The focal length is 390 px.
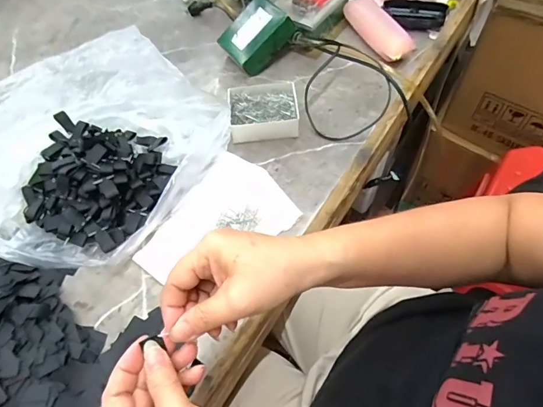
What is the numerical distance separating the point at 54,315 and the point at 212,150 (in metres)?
0.284

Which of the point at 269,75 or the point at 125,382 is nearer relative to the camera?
the point at 125,382

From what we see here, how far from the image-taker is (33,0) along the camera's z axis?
2.650 feet

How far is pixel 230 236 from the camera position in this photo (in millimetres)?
280

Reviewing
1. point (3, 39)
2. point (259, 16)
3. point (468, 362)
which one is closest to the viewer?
point (468, 362)

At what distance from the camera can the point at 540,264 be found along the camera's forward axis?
0.313 metres

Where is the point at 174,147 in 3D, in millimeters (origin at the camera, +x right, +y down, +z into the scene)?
(-142, -82, 566)

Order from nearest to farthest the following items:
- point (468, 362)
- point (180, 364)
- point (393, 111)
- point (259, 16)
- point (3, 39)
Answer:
point (468, 362)
point (180, 364)
point (393, 111)
point (259, 16)
point (3, 39)

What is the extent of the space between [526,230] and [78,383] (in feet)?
1.469

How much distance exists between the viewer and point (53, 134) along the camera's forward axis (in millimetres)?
536

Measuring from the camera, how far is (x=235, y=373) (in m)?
0.426

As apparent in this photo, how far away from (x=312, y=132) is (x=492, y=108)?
20.04 inches

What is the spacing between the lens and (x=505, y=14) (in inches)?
26.70

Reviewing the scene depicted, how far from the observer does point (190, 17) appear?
29.64 inches

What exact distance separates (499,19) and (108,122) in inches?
26.97

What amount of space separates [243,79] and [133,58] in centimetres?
21.2

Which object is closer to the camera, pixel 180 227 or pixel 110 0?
pixel 180 227

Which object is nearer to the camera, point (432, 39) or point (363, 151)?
point (363, 151)

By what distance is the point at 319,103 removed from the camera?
0.616 metres

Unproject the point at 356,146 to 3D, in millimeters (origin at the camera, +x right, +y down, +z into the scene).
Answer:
(123, -83, 571)

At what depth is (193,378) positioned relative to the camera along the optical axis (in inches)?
10.98

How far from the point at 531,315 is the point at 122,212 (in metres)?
0.454

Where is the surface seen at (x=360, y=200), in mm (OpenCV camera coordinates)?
(186, -6, 821)
